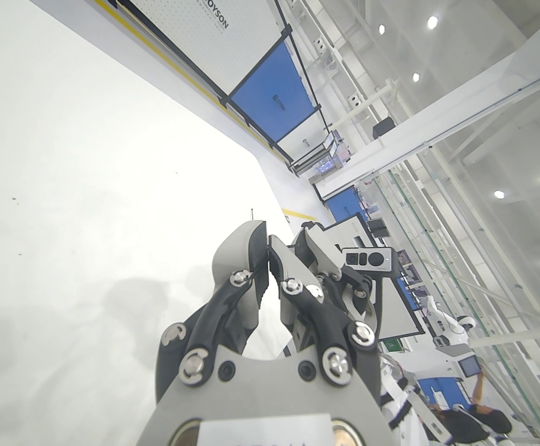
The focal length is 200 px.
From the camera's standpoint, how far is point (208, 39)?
164.2 centimetres

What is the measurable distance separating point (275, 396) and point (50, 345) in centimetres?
18.7

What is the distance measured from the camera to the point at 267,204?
0.616 meters

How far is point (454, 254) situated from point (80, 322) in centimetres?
541.4

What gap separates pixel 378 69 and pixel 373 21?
78.5 cm

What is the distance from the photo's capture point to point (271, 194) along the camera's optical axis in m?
0.680

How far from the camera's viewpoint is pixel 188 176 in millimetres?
362

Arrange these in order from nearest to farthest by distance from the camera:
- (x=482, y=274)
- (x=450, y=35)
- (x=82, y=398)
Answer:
(x=82, y=398) → (x=450, y=35) → (x=482, y=274)

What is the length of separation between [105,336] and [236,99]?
268.0 centimetres

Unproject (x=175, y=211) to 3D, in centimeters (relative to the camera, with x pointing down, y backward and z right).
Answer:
(-3.8, -29.8, -14.1)

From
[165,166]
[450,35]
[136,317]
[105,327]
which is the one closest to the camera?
[105,327]

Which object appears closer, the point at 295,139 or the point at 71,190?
the point at 71,190

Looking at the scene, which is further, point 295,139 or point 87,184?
point 295,139

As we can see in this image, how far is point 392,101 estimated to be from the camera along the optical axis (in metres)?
3.673

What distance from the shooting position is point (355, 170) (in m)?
3.465

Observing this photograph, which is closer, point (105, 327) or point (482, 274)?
point (105, 327)

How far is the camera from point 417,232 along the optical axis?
4084mm

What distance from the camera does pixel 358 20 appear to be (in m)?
3.673

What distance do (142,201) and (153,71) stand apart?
182.0cm

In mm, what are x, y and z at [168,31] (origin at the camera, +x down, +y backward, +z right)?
(-1678, -1516, -797)

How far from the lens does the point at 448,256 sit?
3.865m

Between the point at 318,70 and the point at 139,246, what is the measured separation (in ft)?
17.618

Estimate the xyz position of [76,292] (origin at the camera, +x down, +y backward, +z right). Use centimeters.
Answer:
(5.0, -16.4, -16.6)
